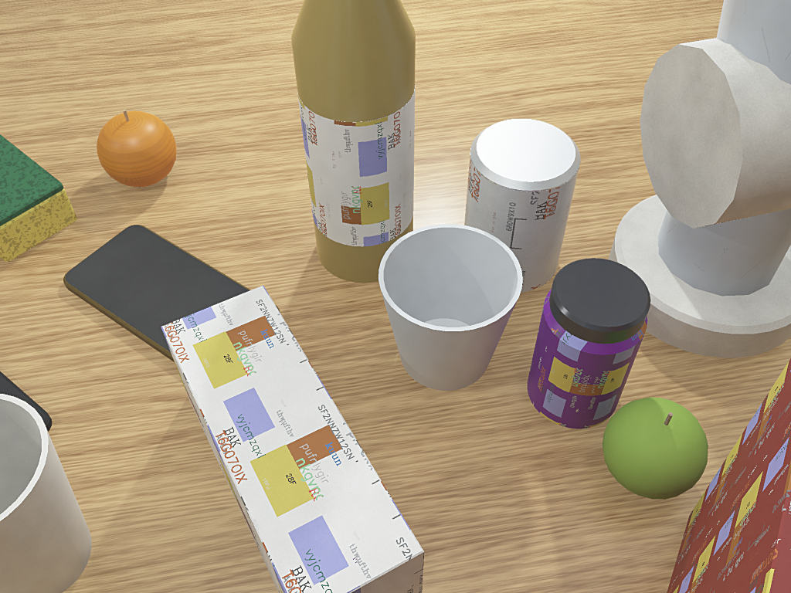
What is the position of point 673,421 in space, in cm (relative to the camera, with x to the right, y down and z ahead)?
(16.0, 7.2, 45.0)

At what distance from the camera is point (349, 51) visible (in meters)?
0.448

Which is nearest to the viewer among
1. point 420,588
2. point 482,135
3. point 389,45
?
point 420,588

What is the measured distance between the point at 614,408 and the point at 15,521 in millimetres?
350

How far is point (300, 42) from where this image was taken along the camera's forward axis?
1.513 feet

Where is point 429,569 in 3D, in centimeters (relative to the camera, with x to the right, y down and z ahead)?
(1.9, 15.8, 45.2)

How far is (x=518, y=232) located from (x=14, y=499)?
0.355 meters

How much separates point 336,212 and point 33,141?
1.118 feet

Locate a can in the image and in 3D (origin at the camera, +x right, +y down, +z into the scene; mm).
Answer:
(524, 191), at (83, -68, 505)

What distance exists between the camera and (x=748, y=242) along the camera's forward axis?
0.498 metres

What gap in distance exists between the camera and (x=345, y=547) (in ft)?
1.251

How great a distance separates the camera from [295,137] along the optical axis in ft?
2.327

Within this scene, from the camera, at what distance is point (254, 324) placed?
0.471 metres

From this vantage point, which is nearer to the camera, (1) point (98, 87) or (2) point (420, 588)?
(2) point (420, 588)

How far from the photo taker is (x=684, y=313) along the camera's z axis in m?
0.529

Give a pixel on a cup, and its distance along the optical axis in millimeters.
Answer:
(449, 296), 553 millimeters

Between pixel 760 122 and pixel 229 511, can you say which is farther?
pixel 229 511

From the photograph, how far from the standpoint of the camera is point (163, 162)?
2.106ft

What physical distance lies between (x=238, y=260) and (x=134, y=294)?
82mm
